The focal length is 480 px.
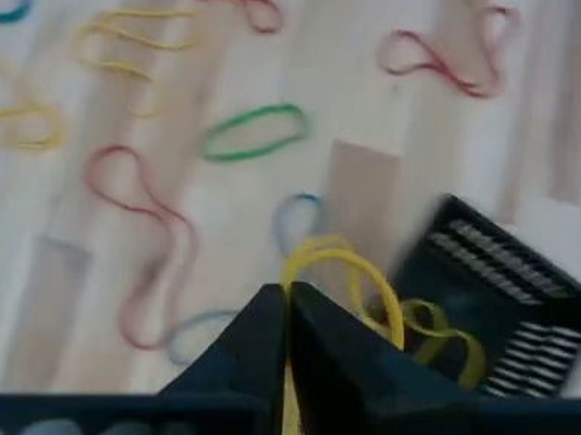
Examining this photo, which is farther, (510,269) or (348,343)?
(510,269)

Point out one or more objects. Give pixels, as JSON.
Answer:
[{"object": "yellow band", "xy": [341, 269]}]

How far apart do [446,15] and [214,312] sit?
272 millimetres

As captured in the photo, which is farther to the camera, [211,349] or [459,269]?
[459,269]

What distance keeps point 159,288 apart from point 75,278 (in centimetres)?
5.3

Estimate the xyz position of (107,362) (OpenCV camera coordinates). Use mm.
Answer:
(-112, 89, 284)

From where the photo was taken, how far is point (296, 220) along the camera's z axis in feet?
1.045

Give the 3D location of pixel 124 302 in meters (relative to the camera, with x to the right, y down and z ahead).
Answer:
(-0.104, 0.053, 0.292)

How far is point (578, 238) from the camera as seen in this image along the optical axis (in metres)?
0.346

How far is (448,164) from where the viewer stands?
34.3 centimetres

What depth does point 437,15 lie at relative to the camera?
364mm

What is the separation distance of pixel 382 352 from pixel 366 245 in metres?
0.252

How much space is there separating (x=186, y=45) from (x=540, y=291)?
0.908ft

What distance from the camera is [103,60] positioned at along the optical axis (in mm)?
320

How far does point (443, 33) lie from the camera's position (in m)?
0.362

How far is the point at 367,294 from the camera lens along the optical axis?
31.4cm

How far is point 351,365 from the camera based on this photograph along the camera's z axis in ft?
0.227

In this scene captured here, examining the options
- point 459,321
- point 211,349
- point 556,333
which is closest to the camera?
point 211,349
